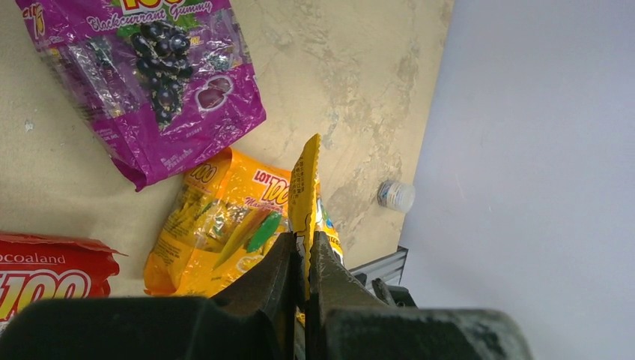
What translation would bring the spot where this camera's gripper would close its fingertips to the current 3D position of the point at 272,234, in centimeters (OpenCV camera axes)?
(-5.0, 3.4, 22.2)

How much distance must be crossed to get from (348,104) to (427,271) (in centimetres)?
49.6

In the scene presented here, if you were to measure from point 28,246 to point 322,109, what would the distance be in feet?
1.17

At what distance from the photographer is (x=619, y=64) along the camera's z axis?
0.56m

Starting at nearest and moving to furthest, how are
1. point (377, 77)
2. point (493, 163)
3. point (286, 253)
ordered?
point (286, 253) < point (377, 77) < point (493, 163)

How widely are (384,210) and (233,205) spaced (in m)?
0.45

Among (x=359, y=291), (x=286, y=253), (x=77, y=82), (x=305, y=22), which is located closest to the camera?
(x=359, y=291)

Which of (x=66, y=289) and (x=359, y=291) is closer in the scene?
(x=359, y=291)

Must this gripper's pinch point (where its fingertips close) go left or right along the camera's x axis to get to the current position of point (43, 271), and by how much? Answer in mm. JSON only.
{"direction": "left", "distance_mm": 171}

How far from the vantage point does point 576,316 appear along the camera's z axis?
23.74 inches

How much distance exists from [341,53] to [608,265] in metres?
0.60

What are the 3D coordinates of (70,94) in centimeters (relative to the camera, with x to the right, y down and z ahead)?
(-17.3, -6.1, 21.8)

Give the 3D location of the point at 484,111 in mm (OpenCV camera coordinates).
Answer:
(358, -159, 709)

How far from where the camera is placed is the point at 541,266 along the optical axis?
63.8 cm

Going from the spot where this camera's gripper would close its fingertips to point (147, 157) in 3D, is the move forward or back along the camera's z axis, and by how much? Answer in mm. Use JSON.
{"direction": "forward", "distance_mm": 92}

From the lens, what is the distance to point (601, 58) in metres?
0.58

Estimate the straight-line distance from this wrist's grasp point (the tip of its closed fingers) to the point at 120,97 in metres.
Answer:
0.17

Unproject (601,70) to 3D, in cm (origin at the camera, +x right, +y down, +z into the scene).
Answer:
(50.9, -20.4, 58.0)

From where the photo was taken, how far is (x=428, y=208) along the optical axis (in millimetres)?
792

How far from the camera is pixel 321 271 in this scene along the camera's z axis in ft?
0.30

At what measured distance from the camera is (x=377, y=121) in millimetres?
588

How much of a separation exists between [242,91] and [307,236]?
0.706 feet

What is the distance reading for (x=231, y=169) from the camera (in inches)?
11.70

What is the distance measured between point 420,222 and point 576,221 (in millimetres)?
313

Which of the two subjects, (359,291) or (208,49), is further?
(208,49)

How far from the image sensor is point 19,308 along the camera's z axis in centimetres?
19.0

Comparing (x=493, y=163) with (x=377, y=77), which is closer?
(x=377, y=77)
